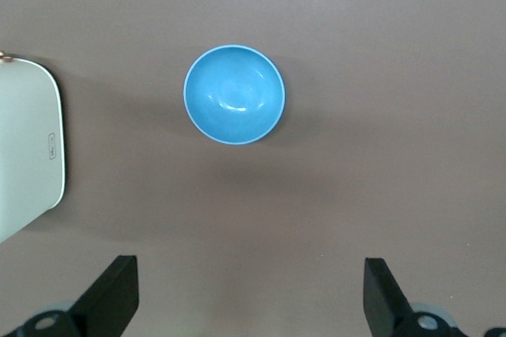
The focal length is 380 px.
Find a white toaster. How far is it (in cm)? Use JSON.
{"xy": [11, 171], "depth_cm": 46.1}
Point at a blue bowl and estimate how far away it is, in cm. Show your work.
Pixel: (232, 86)
Opposite edges: (184, 94), (284, 94)
Apparent size = 284 − 184 = 100 px
True size ≈ 13.5 cm
Distance = focal length × true size / apparent size = 380 × 13.5 / 100 = 51.3 cm
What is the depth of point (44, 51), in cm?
55.4
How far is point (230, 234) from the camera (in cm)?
61.6
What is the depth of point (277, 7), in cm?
53.5
